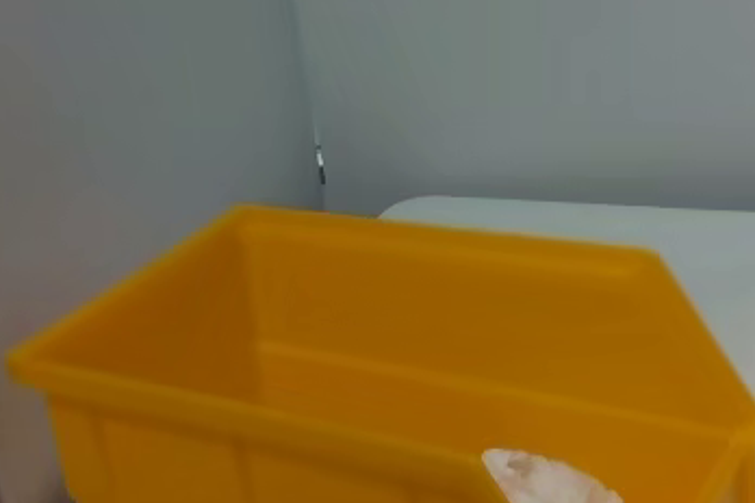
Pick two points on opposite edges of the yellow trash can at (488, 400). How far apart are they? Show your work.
Actual span ≈ 24.0 cm
Endpoints: (46, 400), (753, 400)
Span in pixels = 753 - 46 = 707 px
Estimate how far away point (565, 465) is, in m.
0.481
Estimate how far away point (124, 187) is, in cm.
66.4
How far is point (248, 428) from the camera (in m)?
0.396
